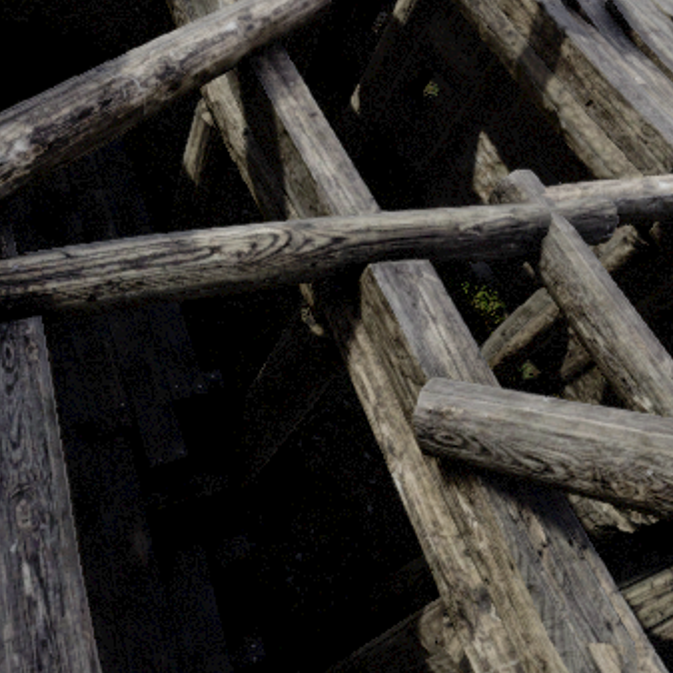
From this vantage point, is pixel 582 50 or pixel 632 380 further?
pixel 582 50

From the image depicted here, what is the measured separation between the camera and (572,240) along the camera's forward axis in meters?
5.10

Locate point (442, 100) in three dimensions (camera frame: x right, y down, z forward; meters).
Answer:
(2.06, -4.79, 12.80)

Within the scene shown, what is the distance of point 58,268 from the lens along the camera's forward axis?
324 cm

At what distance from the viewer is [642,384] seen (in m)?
4.67

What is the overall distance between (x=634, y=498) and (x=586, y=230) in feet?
9.26

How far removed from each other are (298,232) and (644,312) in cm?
757

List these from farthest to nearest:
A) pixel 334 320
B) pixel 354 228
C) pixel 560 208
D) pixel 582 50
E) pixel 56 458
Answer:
pixel 582 50
pixel 560 208
pixel 334 320
pixel 354 228
pixel 56 458

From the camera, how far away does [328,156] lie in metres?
4.70

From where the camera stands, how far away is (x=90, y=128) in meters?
3.55

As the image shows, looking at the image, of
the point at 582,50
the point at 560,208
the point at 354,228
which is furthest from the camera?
the point at 582,50

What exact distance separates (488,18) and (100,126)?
6049mm

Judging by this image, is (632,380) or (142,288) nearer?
(142,288)

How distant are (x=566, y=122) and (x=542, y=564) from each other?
541 cm

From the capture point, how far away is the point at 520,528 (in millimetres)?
3634

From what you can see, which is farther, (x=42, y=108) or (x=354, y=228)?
(x=354, y=228)

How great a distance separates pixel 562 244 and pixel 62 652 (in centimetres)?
426

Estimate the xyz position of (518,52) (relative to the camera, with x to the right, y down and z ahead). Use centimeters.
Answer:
(212, -342, 767)

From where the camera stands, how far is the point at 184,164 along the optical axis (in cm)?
632

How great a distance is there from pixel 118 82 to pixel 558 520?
141 inches

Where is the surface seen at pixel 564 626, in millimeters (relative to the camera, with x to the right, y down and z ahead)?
(1083, 1396, 3471)

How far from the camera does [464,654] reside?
398cm

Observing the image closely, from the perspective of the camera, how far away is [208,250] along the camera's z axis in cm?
368
